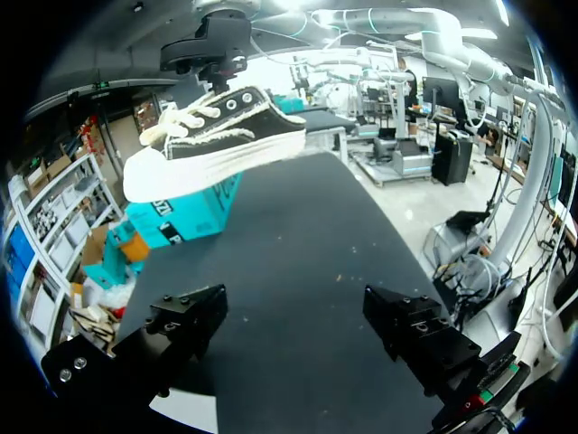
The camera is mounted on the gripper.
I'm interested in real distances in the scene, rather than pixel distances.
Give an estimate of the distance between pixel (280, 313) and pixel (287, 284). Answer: ~5.6 cm
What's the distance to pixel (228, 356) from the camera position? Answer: ~22.9 cm
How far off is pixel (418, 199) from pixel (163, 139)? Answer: ~193.4 cm
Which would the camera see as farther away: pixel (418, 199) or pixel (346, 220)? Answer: Pixel (418, 199)
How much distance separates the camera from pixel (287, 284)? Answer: ~32.2 cm
